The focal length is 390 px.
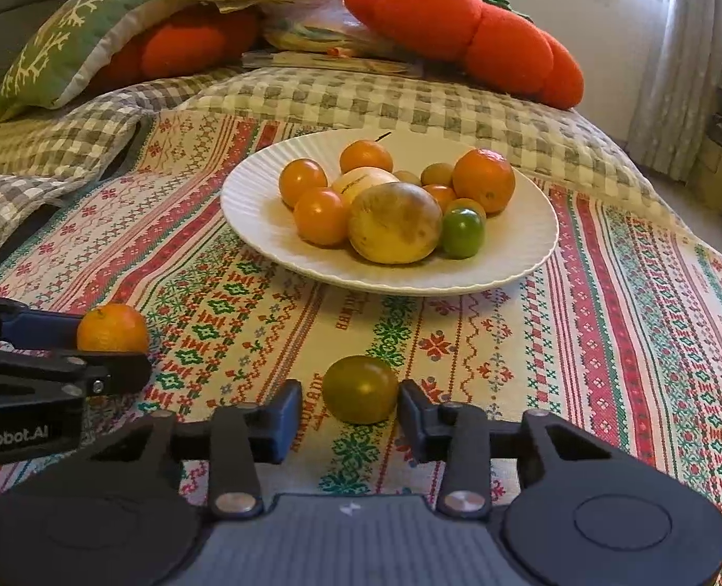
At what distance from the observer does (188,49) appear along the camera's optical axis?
0.45 m

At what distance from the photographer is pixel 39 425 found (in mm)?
79

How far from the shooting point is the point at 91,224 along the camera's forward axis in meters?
0.27

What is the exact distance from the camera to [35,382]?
0.09 metres

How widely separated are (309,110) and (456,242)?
0.759 ft

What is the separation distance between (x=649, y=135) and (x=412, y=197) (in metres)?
2.17

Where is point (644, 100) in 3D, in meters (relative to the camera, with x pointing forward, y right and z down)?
(1.483, 1.542, -1.045)

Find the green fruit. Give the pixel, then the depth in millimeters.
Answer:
(360, 388), 149 millimeters

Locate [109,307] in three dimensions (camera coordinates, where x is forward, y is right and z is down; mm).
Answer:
(153, -116, 6)

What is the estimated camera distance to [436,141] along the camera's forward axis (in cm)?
30.6

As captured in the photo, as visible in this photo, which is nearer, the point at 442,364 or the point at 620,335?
the point at 442,364

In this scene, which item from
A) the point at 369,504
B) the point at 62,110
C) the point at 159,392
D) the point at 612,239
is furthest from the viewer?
the point at 62,110

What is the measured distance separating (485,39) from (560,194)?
0.21 metres

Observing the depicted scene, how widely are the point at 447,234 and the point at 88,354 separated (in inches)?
7.33

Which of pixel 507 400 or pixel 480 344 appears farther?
pixel 480 344

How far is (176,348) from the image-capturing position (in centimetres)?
18.4

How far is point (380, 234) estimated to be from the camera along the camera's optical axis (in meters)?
0.19

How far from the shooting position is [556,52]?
1.272 feet
